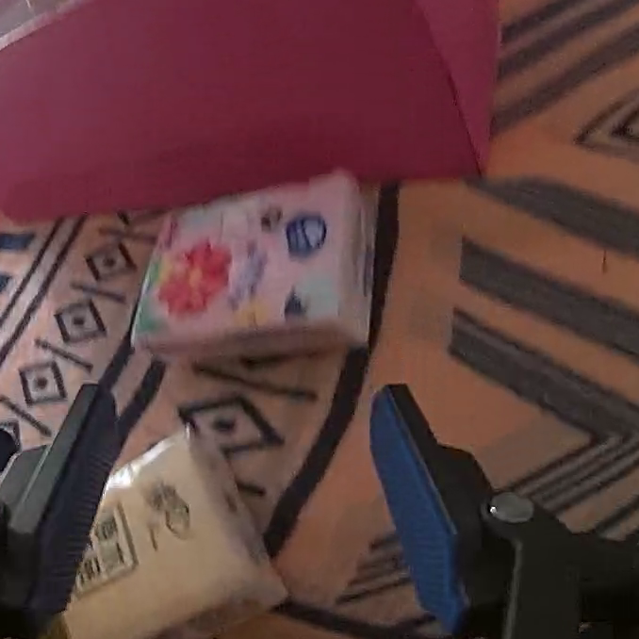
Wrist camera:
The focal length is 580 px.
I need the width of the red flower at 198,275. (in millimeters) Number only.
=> 26
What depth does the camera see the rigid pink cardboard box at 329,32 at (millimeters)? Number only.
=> 150
